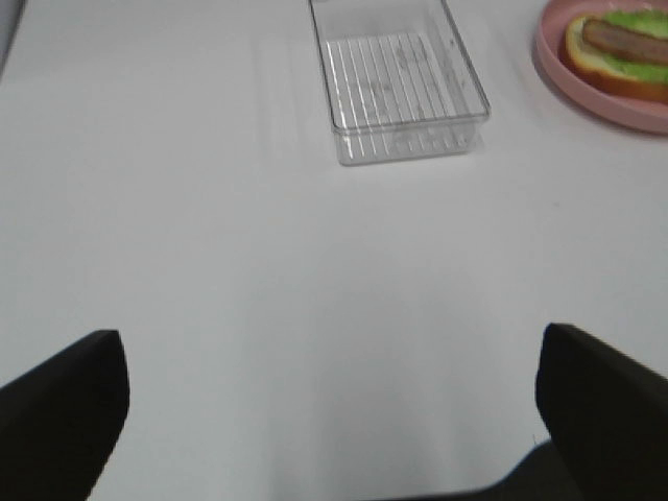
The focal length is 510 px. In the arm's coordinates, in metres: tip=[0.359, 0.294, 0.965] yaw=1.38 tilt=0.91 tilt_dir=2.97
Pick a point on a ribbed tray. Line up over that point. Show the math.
Ribbed tray: at (402, 79)
Where the gripper would land: (330, 473)
Error right in the picture ≈ 0.071 m
Error up in the picture ≈ 0.360 m
Picture right, in the arm's axes = (cos(yaw), sin(yaw)) = (cos(1.38), sin(1.38)) = (0.190, 0.982)
Picture up, in the arm's axes = (-sin(yaw), cos(yaw)) = (-0.982, 0.190)
Move = error right · picture right + error up · picture up = 0.071 · (0.190, 0.982) + 0.360 · (-0.982, 0.190) = (-0.340, 0.138) m
Goal = tip + move = (0.359, 0.294) + (-0.340, 0.138) = (0.019, 0.432) m
Distance to move = √((-0.340)² + 0.138²) = 0.367 m
Lined up to begin with (within 0.02 m)? 0.367 ≥ 0.02, so no
